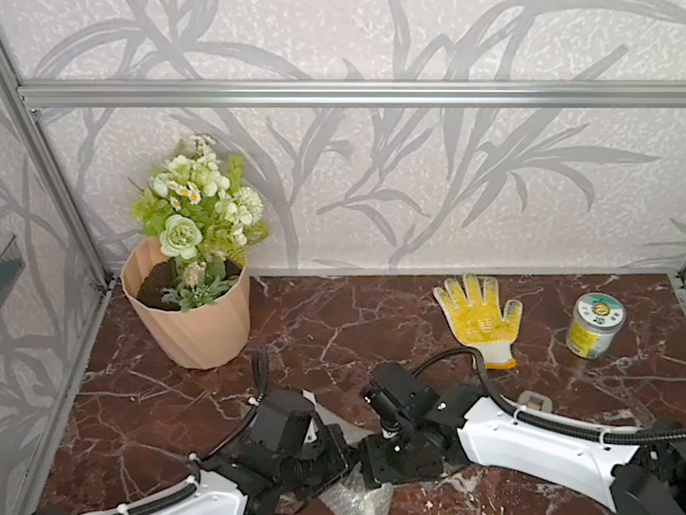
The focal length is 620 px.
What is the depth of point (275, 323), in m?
1.16
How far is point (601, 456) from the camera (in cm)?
52.9
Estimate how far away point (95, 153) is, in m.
1.06
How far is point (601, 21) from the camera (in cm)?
90.1
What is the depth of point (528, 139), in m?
1.05
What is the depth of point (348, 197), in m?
1.14
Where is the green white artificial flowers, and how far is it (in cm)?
(196, 202), 91.7 cm
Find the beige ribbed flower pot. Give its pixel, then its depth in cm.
(210, 338), 98.3 cm
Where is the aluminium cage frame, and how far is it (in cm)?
(37, 98), 94.9 cm
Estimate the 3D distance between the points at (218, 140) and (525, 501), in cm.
75.7
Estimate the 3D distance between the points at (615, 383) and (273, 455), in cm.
65.3
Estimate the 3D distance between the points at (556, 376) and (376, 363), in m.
0.31
